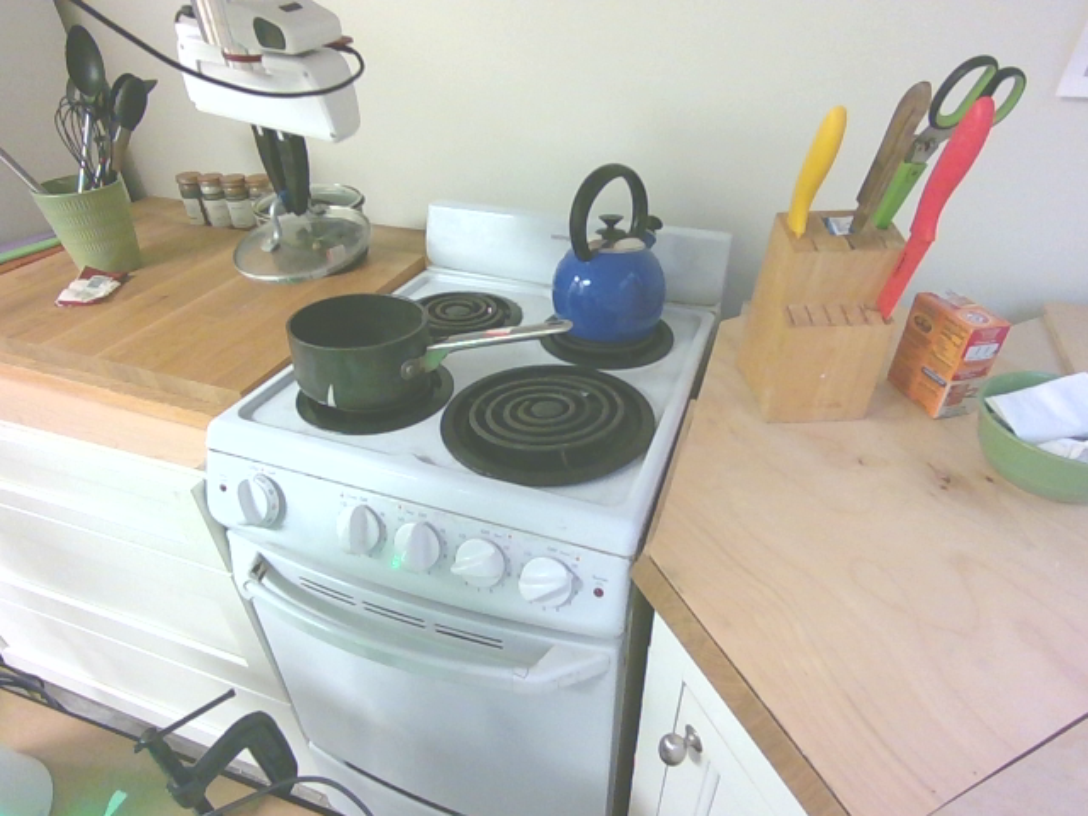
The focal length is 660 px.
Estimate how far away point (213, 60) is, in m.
0.642
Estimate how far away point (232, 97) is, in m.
0.656
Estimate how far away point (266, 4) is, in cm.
57.5
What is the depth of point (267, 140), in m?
0.679
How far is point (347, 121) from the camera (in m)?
0.628
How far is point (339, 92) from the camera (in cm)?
61.0
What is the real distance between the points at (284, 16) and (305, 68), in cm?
4.3
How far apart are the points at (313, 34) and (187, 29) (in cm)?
17.1
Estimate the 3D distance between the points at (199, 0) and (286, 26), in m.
0.081
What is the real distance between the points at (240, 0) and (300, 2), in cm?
5.3
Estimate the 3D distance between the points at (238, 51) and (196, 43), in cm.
6.9
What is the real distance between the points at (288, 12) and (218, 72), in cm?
12.2
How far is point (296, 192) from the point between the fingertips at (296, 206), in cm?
2.6
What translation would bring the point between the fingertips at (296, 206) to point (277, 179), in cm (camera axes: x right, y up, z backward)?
-0.9, 2.1, 2.8
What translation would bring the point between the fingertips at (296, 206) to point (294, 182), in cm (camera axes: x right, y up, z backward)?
1.0, 1.5, 3.3
